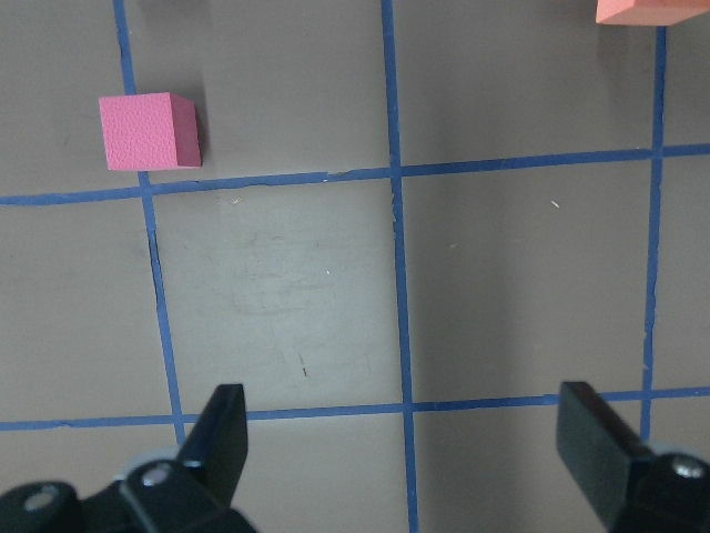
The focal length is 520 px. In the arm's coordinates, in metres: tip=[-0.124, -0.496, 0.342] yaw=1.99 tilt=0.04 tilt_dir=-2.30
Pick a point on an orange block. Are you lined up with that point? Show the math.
Orange block: at (647, 17)
Where the gripper would land: (389, 243)
Gap right in the picture ≈ 0.204 m
Gap up in the picture ≈ 0.183 m
Picture right, in the arm's axes = (cos(yaw), sin(yaw)) = (cos(1.99), sin(1.99)) = (-0.407, 0.913)
Picture up, in the arm's axes = (-sin(yaw), cos(yaw)) = (-0.913, -0.407)
Move = gap right * picture right + gap up * picture up = 0.204 * (-0.407, 0.913) + 0.183 * (-0.913, -0.407) = (-0.250, 0.112) m
New position = tip + move = (-0.124, -0.496) + (-0.250, 0.112) = (-0.374, -0.384) m
Distance to move = sqrt((-0.250)^2 + 0.112^2) = 0.274 m
Lined up (within 0.02 m)? 0.274 >= 0.02, so no
